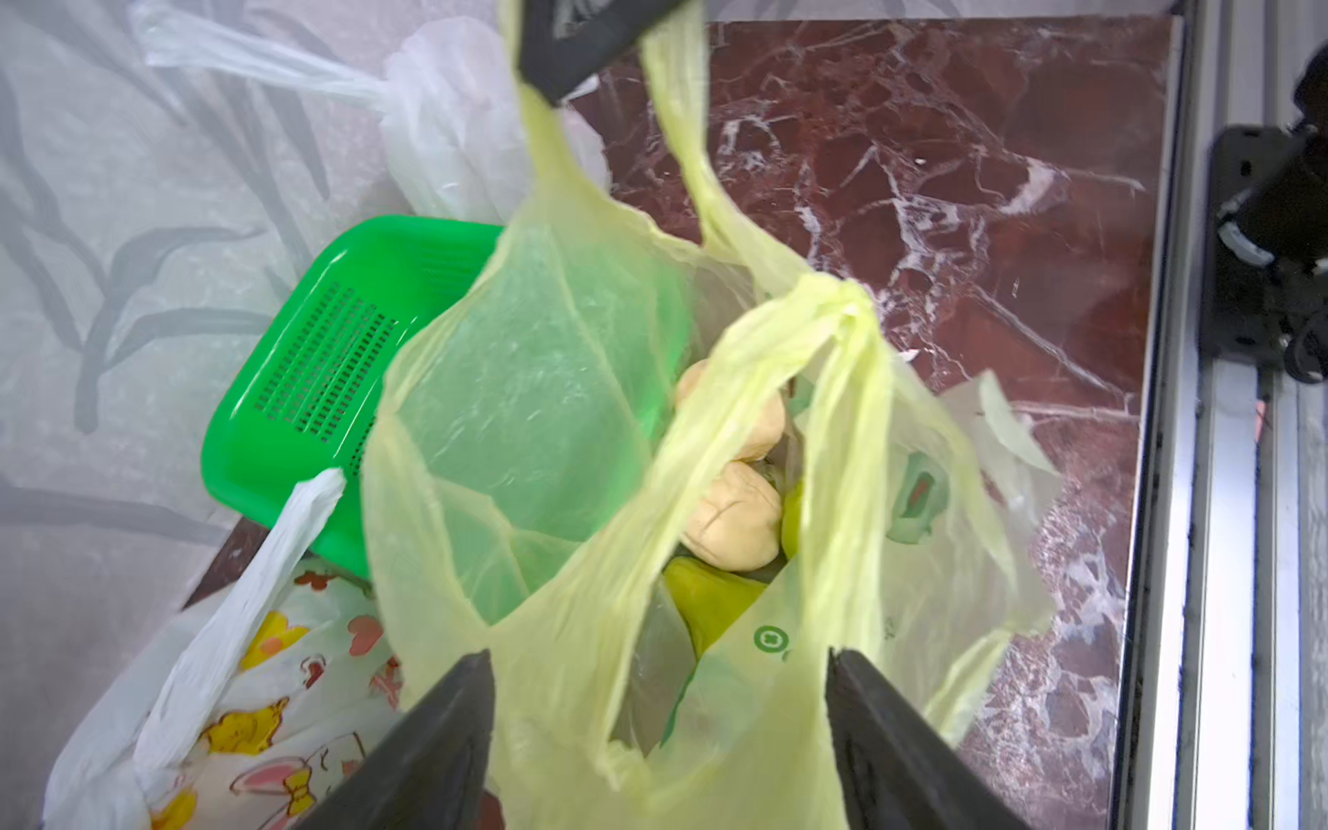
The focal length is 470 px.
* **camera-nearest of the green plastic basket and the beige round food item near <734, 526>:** beige round food item
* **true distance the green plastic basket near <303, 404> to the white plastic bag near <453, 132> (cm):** 27
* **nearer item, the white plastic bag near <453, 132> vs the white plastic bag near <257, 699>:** white plastic bag near <257, 699>
